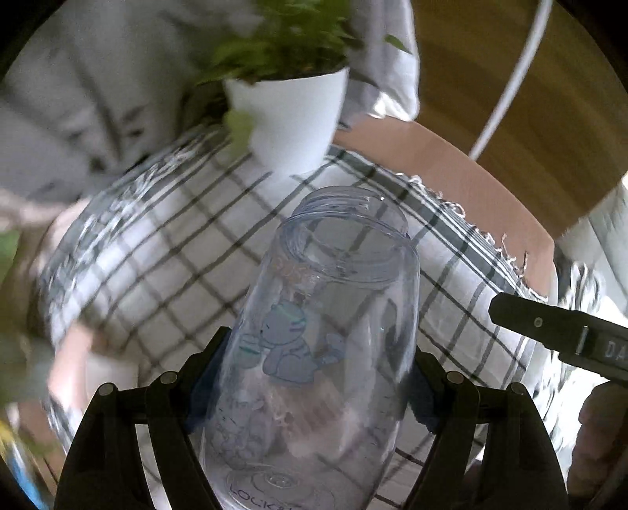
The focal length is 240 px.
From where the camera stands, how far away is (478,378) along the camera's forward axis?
0.22m

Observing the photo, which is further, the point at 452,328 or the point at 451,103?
the point at 451,103

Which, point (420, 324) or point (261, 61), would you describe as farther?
point (420, 324)

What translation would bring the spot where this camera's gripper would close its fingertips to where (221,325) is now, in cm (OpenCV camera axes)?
(-9.6, 2.9, 11.2)

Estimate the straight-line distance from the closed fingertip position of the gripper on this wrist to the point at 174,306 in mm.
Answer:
198

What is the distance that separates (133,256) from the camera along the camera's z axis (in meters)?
0.27

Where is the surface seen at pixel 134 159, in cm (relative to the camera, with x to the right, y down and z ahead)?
(-27.5, -16.5, 27.3)

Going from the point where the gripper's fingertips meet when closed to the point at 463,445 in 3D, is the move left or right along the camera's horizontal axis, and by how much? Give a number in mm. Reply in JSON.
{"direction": "right", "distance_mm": 39}

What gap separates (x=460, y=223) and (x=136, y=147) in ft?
1.63

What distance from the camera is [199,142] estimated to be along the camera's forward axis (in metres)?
0.33

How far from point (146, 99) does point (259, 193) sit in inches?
8.07

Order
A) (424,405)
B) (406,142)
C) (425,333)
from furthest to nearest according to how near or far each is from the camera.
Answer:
(406,142)
(425,333)
(424,405)

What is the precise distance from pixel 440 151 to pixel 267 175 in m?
0.32

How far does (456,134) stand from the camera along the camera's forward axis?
1.173 ft

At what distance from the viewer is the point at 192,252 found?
0.898 ft

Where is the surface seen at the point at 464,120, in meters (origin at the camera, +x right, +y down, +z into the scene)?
(0.286, -0.270, 0.321)

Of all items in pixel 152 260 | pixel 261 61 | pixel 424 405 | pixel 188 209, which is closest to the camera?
pixel 424 405

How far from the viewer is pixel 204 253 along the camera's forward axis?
27.4 cm

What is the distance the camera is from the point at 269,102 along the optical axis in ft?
0.65

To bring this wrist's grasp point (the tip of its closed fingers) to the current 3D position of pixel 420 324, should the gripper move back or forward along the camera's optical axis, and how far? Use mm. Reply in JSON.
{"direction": "forward", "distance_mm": 113}

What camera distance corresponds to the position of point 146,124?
0.735 feet

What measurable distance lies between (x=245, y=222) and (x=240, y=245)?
0.03 m

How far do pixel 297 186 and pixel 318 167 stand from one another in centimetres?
4.8

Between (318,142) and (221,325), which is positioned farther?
(318,142)

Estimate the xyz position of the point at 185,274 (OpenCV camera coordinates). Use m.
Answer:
(-0.153, 0.010, 0.263)

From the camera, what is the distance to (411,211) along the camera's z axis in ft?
0.99

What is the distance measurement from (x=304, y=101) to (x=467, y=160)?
355 mm
